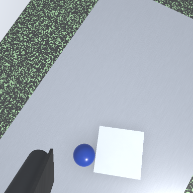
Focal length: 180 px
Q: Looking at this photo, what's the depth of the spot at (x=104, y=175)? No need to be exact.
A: 13 in
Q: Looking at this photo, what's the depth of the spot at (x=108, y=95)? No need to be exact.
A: 14 in
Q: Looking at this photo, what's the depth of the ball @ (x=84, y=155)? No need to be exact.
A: 12 in
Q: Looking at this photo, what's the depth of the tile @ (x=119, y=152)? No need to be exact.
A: 13 in
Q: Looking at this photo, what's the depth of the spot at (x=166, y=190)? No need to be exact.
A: 13 in
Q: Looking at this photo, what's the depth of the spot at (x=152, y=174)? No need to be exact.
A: 13 in
